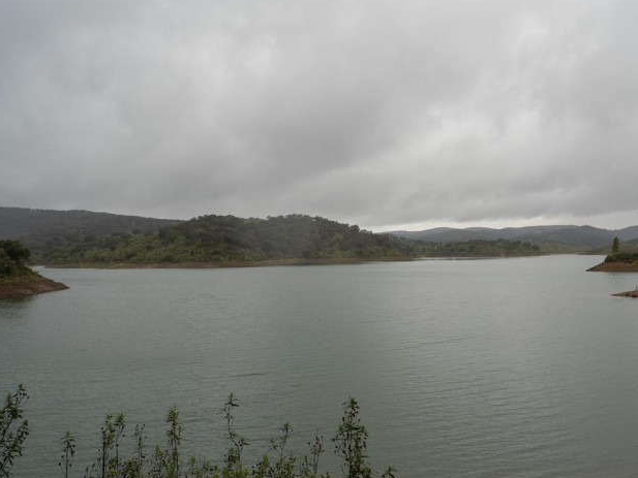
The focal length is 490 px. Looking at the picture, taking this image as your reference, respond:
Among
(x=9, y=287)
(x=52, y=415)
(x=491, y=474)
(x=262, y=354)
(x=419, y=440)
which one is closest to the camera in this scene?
(x=491, y=474)

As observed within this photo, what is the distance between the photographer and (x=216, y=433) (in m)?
12.9

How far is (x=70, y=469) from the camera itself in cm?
1102

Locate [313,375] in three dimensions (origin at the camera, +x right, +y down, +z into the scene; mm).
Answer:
(-58, 5174, 18571)

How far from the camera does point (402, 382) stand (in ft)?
56.2

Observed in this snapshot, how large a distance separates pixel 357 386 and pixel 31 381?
461 inches

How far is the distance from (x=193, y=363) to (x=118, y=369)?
280 cm

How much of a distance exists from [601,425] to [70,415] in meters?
14.7

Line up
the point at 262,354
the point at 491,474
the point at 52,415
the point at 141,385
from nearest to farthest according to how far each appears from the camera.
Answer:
1. the point at 491,474
2. the point at 52,415
3. the point at 141,385
4. the point at 262,354

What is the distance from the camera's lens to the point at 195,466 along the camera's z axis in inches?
423

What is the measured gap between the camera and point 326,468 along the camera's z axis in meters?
10.7

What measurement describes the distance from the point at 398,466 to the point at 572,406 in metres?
6.79

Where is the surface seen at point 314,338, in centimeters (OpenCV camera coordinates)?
(-3, 537, 2646)

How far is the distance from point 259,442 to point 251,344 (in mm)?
13017

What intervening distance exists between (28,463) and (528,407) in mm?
12787

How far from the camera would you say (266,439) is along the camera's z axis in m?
12.4

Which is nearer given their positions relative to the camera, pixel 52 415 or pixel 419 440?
pixel 419 440

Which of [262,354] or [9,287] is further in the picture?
[9,287]

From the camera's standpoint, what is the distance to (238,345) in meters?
25.0

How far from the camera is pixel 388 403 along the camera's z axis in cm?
1485

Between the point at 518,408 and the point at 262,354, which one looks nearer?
the point at 518,408

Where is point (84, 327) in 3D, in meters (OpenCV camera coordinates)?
(-14.29, 5.58, 32.70)

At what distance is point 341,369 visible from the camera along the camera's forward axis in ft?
63.5
